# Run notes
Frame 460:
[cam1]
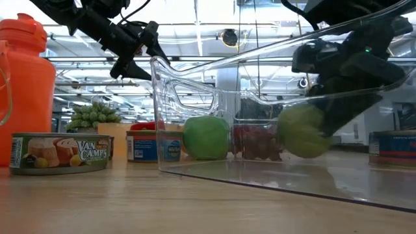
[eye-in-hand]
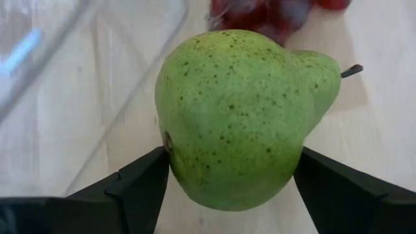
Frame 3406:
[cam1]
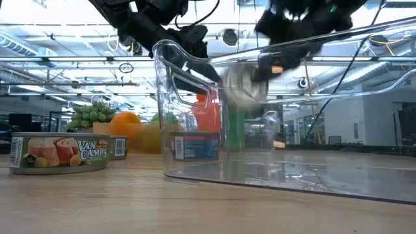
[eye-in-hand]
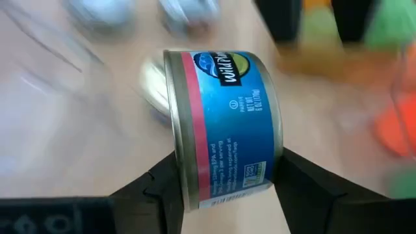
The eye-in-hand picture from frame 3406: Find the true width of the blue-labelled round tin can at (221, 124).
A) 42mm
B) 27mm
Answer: A
